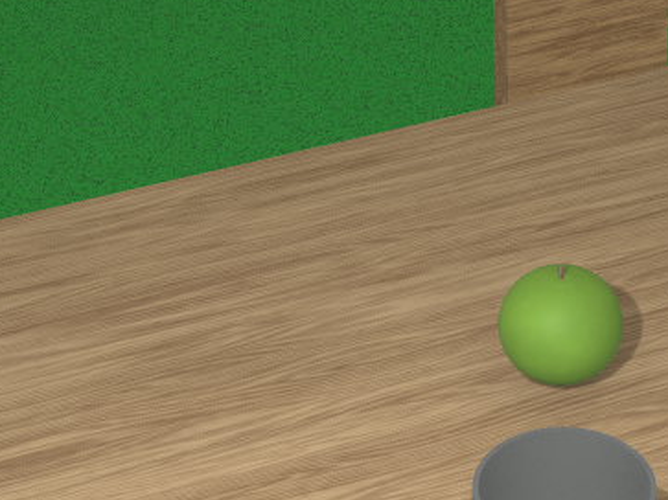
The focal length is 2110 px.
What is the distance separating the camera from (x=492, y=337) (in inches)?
51.27

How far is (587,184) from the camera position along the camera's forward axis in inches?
56.43

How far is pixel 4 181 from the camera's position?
271.9cm

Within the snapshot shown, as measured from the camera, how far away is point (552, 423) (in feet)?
4.042

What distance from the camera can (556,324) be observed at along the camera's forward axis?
3.993 ft

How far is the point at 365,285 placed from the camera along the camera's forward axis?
135.3 cm

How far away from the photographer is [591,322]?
4.000ft
